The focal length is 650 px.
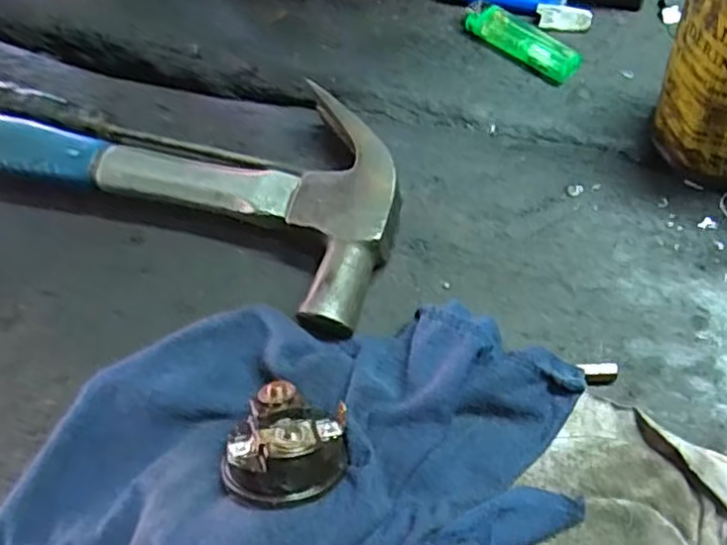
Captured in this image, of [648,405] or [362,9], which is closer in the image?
[648,405]

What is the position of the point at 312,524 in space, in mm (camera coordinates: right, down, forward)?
(-18, 95, 248)

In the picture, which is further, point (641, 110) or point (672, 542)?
point (641, 110)

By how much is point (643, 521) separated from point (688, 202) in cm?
16.7

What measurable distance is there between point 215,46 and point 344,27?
82mm

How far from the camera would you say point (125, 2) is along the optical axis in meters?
0.48

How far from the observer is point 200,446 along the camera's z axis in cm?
28.3

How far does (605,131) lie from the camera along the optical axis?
0.35 meters

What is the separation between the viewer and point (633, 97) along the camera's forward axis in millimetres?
362

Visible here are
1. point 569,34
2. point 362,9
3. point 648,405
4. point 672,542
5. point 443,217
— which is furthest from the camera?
point 362,9

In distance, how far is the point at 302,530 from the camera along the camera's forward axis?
24.9cm

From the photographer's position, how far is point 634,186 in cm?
32.8

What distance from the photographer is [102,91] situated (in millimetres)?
440

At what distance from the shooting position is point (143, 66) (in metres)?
0.47

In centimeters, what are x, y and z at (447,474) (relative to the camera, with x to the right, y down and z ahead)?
(3.5, 8.3, 26.4)

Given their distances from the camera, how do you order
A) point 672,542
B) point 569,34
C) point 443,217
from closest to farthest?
1. point 672,542
2. point 443,217
3. point 569,34

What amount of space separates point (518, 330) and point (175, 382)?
0.506 feet

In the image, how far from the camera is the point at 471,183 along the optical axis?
349mm

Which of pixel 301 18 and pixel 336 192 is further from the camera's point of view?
pixel 301 18

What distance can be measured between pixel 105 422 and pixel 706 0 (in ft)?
1.02

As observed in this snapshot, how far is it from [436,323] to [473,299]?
0.126 ft

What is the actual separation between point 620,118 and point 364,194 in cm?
15.4

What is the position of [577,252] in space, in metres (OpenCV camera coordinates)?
(0.108, -0.010, 0.315)
